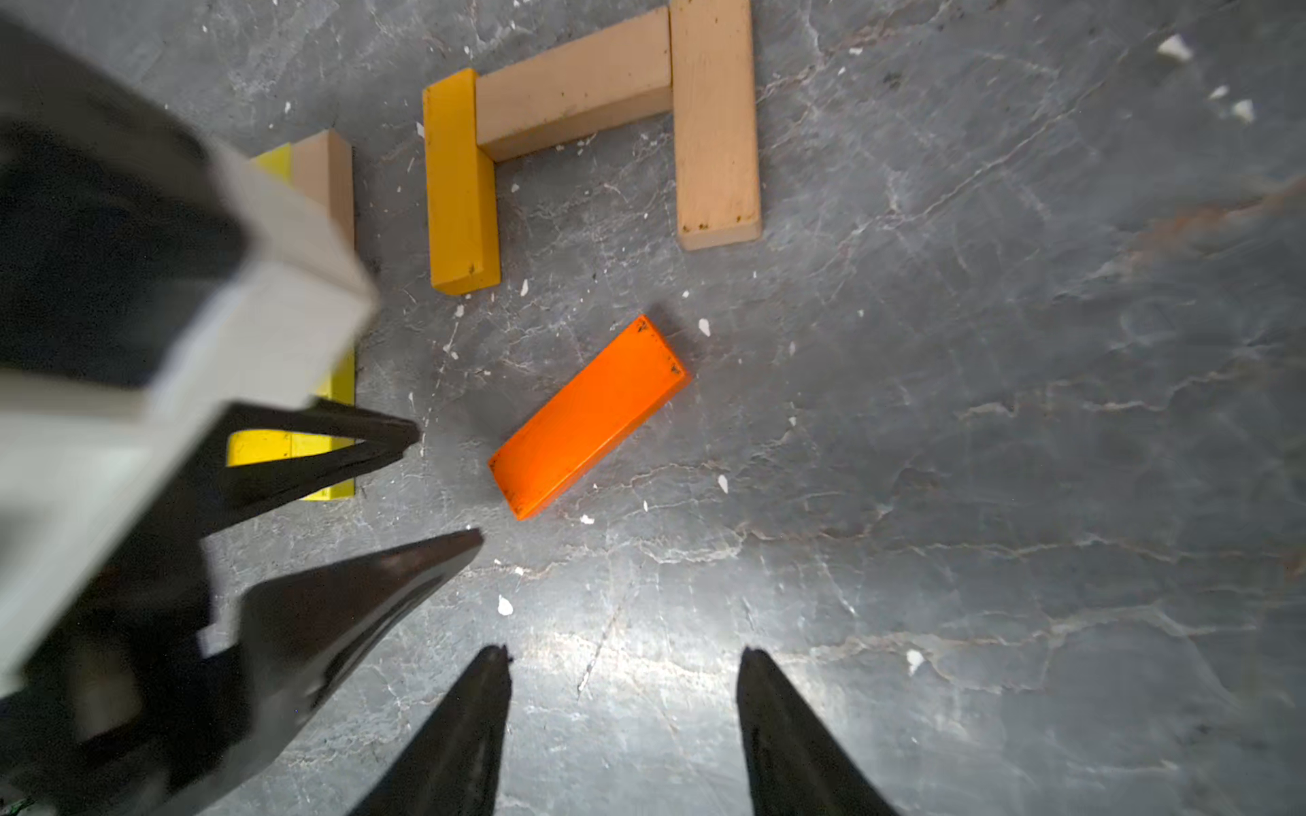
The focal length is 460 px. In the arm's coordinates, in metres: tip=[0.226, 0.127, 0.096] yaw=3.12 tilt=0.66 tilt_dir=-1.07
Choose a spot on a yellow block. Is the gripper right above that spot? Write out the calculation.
Yellow block: at (460, 185)
Going straight down, the gripper lands at: (712, 573)
Gap right in the picture ≈ -0.109 m
Gap up in the picture ≈ 0.155 m
Picture right, in the arm's axes = (cos(yaw), sin(yaw)) = (cos(3.12), sin(3.12)) = (-1.000, 0.022)
Picture up, in the arm's axes = (-sin(yaw), cos(yaw)) = (-0.022, -1.000)
Move = gap right · picture right + gap up · picture up = -0.109 · (-1.000, 0.022) + 0.155 · (-0.022, -1.000) = (0.106, -0.157) m
Goal = tip + move = (0.226, 0.127) + (0.106, -0.157) = (0.332, -0.030) m
Length of the move = √(0.106² + (-0.157)²) = 0.189 m
Lined up (within 0.02 m)? 0.189 ≥ 0.02, so no
